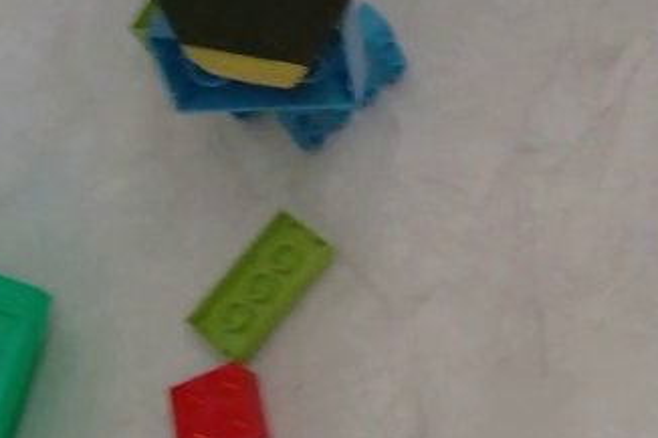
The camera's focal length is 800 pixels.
Input: Turn the image upside down: which of the red lego @ (221, 420) or the lime green brick @ (287, 255) would now appear higher?
Output: The red lego
Input: Which half of the photo should I crop off to remove the red lego @ (221, 420), left or right?
Output: Left
Input: Pushing a blind up over this picture from the bottom, which disappears first: the red lego @ (221, 420) or the lime green brick @ (287, 255)?
Output: The red lego
Input: Would shoving the red lego @ (221, 420) leftward bring it closer to the middle of the picture?
Output: No
